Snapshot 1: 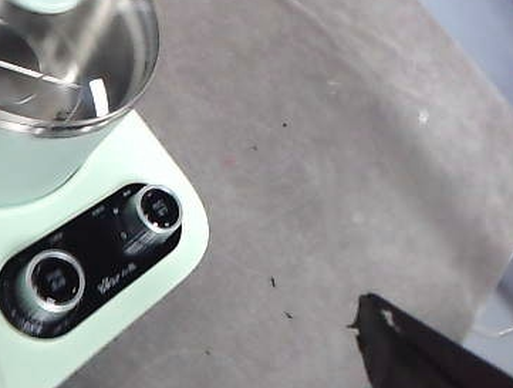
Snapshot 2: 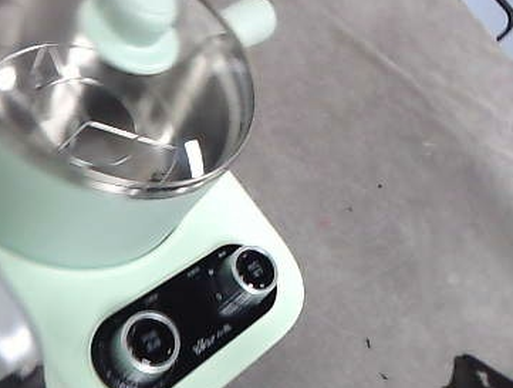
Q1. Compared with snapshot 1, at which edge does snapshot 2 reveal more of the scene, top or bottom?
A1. top

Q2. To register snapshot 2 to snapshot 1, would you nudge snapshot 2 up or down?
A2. up

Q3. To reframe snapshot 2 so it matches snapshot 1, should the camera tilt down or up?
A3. down

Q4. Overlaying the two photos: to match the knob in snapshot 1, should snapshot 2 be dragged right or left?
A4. left

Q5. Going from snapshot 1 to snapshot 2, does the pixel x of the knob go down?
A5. no

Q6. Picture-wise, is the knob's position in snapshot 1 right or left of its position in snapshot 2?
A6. left

